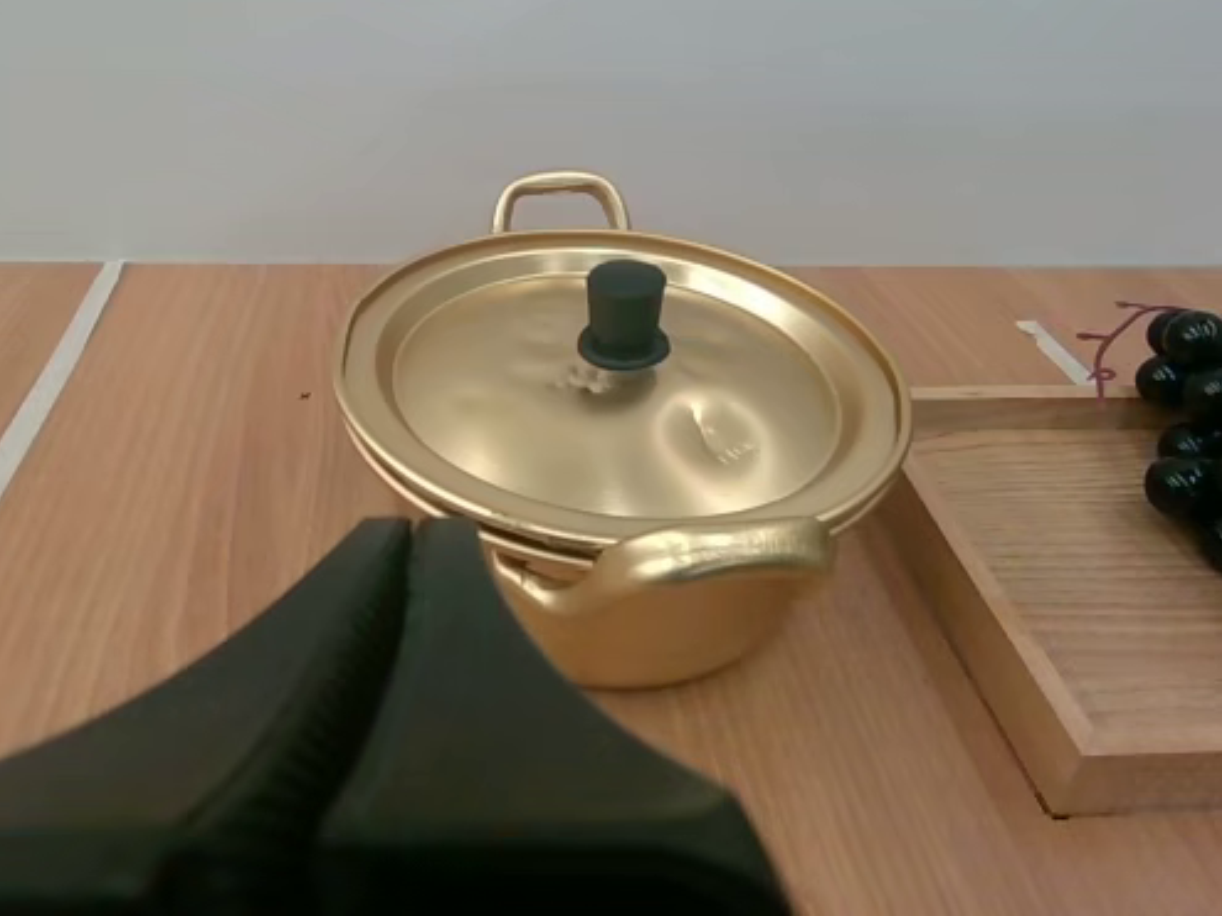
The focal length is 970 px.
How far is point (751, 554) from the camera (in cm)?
19.5
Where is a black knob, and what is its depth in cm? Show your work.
Pixel: (620, 341)
Edges: (624, 260), (624, 369)
Span in pixels = 369 − 260 = 109 px
Actual span ≈ 3.2 cm
Depth = focal length × actual span ÷ span in pixels = 970 × 3.2 ÷ 109 = 28.5 cm
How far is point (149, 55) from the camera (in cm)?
42.6
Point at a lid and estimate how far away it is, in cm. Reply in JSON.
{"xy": [571, 386], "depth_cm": 27.0}
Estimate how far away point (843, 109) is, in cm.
46.4
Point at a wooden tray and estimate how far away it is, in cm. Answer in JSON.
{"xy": [1131, 670], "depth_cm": 27.4}
